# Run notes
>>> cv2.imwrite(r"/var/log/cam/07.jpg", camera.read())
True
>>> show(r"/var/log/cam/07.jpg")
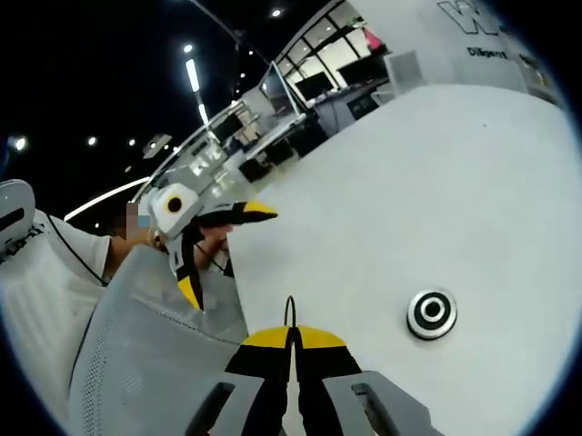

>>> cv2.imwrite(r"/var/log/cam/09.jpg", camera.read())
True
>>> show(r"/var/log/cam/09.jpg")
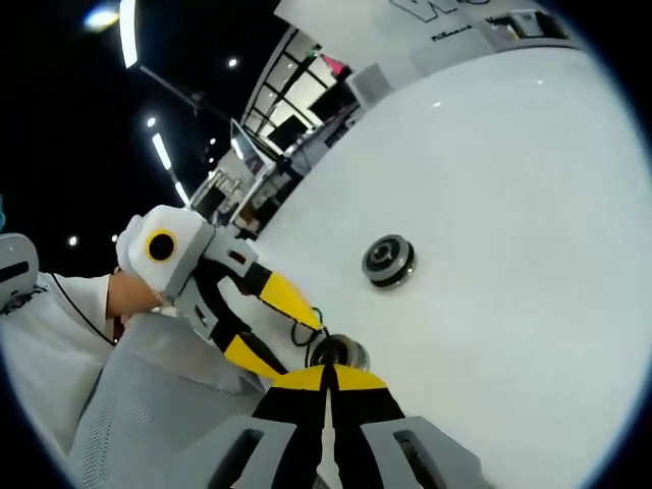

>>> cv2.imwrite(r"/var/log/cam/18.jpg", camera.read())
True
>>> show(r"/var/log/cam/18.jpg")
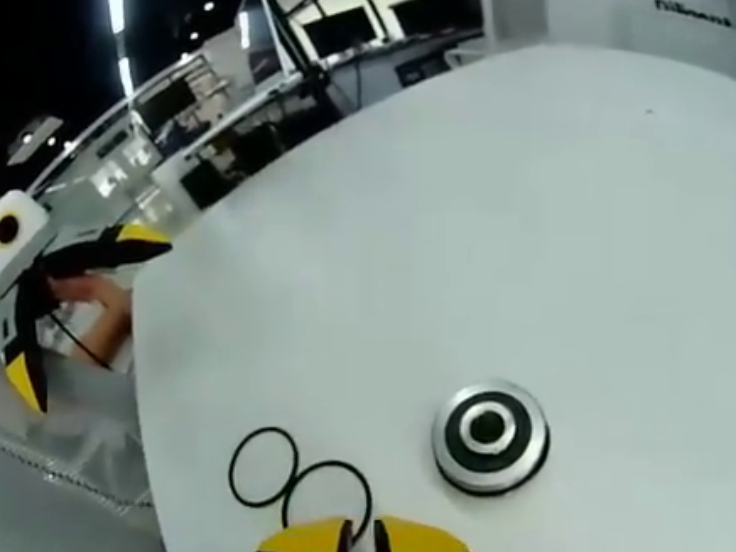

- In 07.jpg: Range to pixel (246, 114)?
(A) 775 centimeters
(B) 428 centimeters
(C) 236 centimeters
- (B) 428 centimeters
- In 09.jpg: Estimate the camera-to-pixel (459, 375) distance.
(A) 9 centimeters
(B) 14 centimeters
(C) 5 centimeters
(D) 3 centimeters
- (A) 9 centimeters
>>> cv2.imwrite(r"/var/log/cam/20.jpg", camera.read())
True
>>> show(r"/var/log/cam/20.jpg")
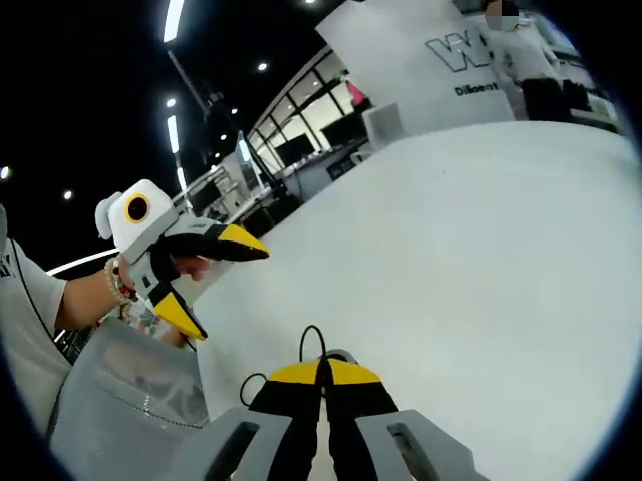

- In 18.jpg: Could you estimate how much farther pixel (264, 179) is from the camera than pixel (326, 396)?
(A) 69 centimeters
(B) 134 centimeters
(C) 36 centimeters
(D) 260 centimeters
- (C) 36 centimeters
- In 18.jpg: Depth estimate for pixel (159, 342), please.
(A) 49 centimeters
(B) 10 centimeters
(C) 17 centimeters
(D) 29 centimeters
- (D) 29 centimeters
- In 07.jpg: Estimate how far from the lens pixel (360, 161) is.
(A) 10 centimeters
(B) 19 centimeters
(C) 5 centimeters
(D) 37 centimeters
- (D) 37 centimeters
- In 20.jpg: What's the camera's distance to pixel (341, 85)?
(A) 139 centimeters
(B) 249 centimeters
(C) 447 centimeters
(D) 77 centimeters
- (B) 249 centimeters
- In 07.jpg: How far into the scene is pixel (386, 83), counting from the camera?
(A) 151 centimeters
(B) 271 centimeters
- (A) 151 centimeters
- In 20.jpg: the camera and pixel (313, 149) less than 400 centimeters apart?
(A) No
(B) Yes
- (B) Yes
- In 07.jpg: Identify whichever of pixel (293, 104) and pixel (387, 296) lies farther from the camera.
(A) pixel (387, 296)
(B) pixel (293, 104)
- (B) pixel (293, 104)
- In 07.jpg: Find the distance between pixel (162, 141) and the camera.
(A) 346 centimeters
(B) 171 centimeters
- (A) 346 centimeters
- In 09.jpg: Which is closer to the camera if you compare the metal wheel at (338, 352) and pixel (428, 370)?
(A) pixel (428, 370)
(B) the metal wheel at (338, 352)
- (A) pixel (428, 370)
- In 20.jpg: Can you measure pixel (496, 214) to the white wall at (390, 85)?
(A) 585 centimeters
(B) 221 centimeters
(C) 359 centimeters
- (B) 221 centimeters
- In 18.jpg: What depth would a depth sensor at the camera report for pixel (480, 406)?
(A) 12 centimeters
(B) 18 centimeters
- (A) 12 centimeters
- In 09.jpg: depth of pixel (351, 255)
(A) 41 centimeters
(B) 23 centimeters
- (B) 23 centimeters
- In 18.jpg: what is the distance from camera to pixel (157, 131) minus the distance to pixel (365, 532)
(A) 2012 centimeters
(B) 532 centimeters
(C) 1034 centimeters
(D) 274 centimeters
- (D) 274 centimeters
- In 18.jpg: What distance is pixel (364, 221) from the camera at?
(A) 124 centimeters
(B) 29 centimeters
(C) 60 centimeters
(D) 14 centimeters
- (B) 29 centimeters
